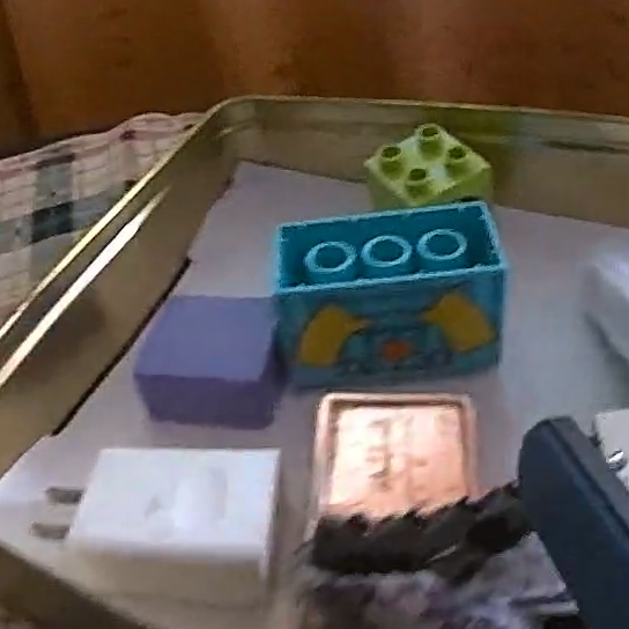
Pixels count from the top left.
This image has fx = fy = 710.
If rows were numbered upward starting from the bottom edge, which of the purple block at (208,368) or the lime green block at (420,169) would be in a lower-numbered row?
the purple block
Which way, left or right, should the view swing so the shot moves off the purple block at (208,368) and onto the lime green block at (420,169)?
right
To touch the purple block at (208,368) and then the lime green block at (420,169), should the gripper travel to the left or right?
right
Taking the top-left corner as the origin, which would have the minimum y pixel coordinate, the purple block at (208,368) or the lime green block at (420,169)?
the lime green block
